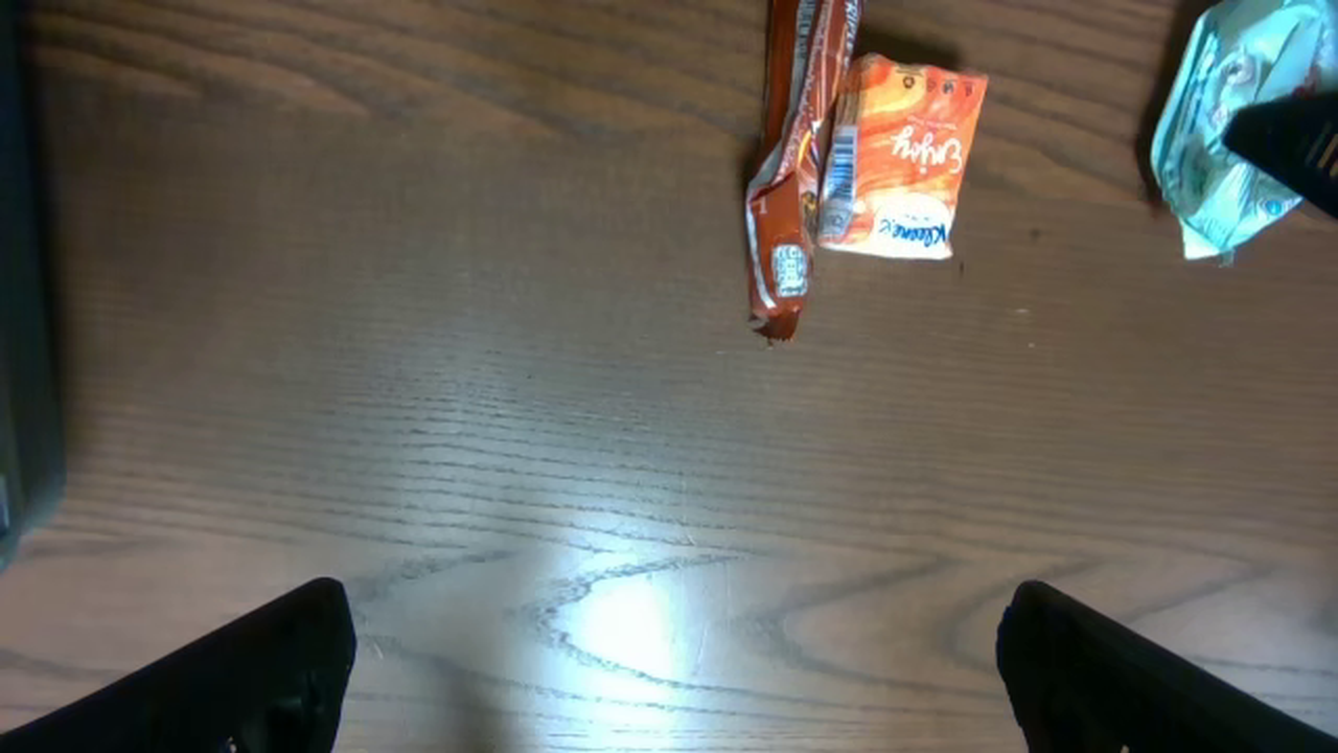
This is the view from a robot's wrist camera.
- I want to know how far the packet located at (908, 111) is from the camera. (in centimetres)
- 25.7cm
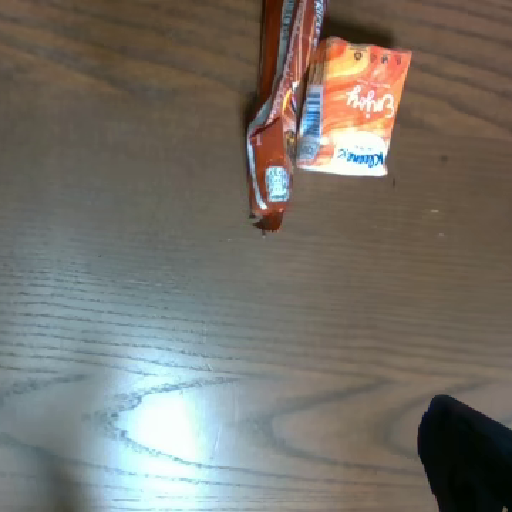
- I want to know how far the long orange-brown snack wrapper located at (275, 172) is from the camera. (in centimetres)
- 25.3cm
